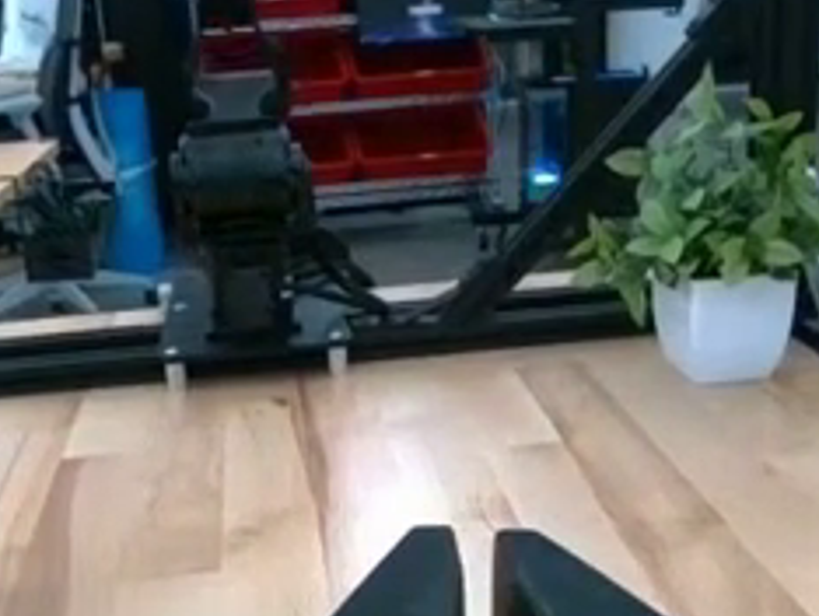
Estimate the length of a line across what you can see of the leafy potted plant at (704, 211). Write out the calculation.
Physical size ≈ 12.1 cm
Opposite edges: (637, 150), (792, 292)
Size in pixels = √((792 - 637)² + (292 - 150)²) = 210 px
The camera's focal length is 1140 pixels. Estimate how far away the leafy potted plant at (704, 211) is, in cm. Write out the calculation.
Depth = focal length × physical size / size in pixels = 1140 × 12.1 / 210 = 65.7 cm
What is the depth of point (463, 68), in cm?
444.7
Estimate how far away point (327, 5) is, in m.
4.447
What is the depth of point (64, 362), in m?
0.756
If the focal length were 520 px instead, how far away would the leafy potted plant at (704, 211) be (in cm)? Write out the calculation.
Depth = focal length × physical size / size in pixels = 520 × 12.1 / 210 = 30.0 cm
